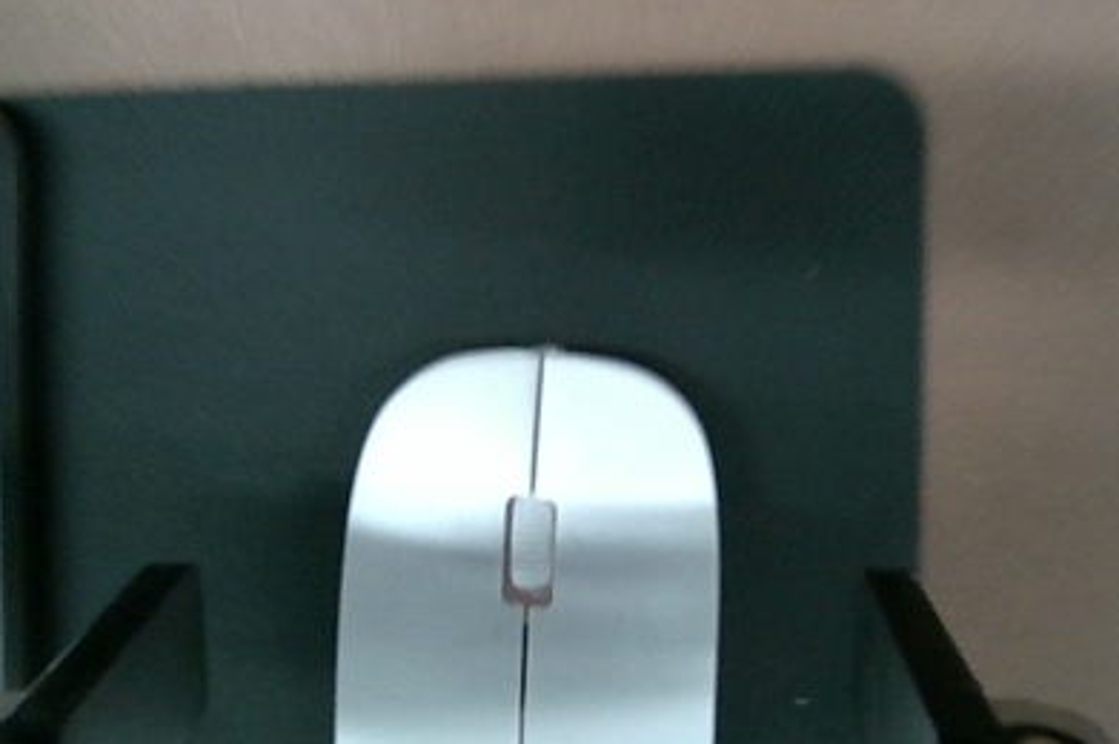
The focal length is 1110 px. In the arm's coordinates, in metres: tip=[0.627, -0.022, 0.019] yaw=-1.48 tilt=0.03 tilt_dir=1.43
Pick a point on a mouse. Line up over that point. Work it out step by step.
Mouse: pixel (528, 556)
Spot straight below the gripper: (535, 596)
Error right in the picture ≈ -0.001 m
Error up in the picture ≈ 0.006 m
Picture right, in the arm's axes = (cos(yaw), sin(yaw)) = (cos(-1.48), sin(-1.48)) = (0.091, -0.996)
Picture up, in the arm's axes = (-sin(yaw), cos(yaw)) = (0.996, 0.091)
Move = error right · picture right + error up · picture up = -0.001 · (0.091, -0.996) + 0.006 · (0.996, 0.091) = (0.006, 0.002) m
Goal = tip + move = (0.627, -0.022) + (0.006, 0.002) = (0.633, -0.020) m
Length of the move = √(0.006² + 0.002²) = 0.006 m
Lined up to begin with (within 0.02 m)? 0.006 < 0.02, so yes
